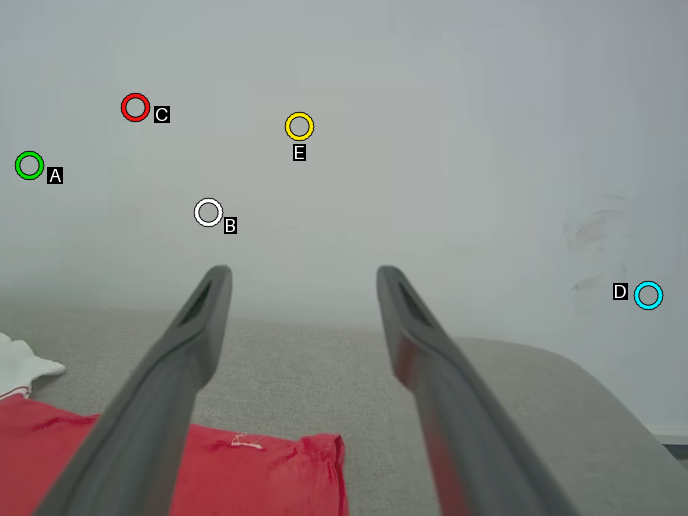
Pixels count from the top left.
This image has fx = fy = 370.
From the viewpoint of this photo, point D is 646 mm away.
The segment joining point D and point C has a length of 879 mm.
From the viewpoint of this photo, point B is 590 mm away.
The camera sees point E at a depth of 548 mm.
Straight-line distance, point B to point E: 206 mm.
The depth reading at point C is 534 mm.
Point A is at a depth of 560 mm.
